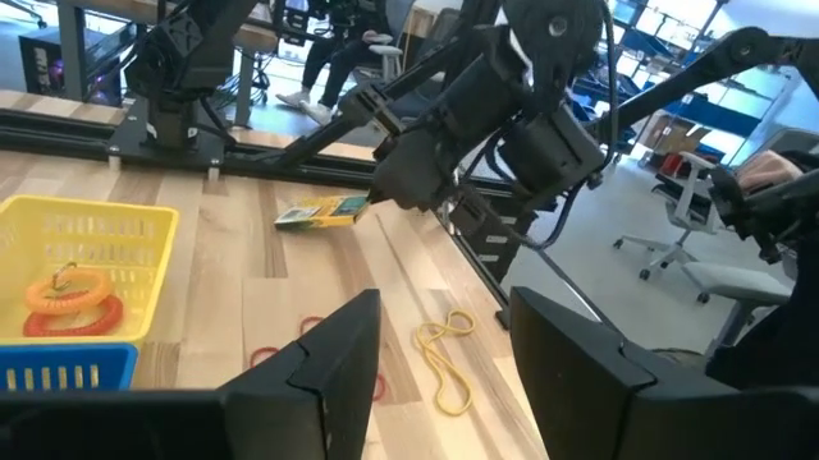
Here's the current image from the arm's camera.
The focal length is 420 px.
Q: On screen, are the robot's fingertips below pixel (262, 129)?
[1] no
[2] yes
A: 2
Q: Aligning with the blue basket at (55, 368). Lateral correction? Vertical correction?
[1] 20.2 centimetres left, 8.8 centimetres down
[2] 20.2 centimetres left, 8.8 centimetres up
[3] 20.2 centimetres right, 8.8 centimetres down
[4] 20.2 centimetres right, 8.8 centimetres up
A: 1
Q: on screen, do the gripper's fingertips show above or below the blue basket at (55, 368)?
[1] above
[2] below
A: 1
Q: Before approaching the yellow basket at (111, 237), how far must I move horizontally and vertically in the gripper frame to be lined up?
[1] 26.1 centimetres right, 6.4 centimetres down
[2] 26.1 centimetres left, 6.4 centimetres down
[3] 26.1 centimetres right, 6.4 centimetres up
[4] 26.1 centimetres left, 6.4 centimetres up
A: 2
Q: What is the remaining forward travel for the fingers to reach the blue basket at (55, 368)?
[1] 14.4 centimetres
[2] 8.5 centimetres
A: 2
